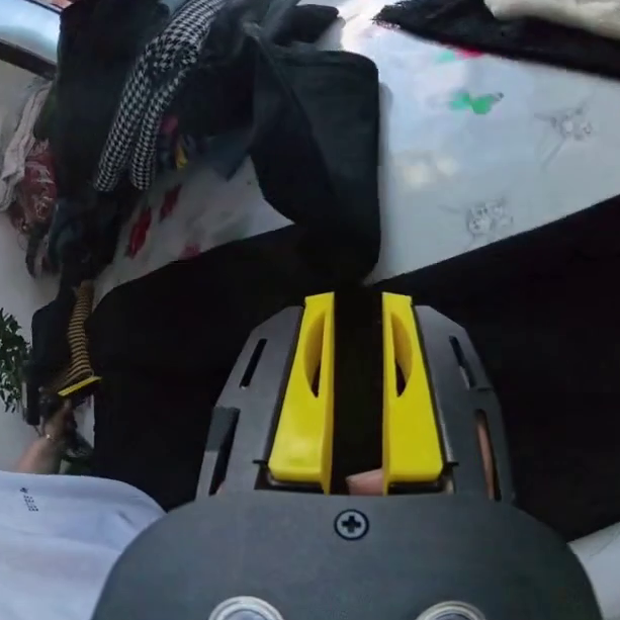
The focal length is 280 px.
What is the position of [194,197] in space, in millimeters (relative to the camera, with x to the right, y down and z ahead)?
(-239, -226, 529)

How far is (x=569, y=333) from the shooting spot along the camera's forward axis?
0.150 metres

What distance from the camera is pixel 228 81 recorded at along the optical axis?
0.319m

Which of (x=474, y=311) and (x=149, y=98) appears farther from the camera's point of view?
(x=149, y=98)

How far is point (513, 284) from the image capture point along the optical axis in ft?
0.593

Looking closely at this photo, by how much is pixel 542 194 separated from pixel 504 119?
0.095 m

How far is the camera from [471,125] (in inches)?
8.50

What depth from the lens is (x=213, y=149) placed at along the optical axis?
45.3 cm

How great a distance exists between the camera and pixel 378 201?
0.258 metres

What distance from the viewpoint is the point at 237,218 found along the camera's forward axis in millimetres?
408

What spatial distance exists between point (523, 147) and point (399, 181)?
0.127 metres

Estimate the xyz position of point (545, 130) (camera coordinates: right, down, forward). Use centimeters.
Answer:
(21.4, -16.6, 17.0)

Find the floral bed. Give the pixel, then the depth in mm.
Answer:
(512, 123), 191 mm

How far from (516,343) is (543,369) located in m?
0.029

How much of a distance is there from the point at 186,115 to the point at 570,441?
611 mm

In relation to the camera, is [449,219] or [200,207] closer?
[449,219]

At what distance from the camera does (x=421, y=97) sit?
256 millimetres

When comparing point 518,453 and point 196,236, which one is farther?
point 196,236
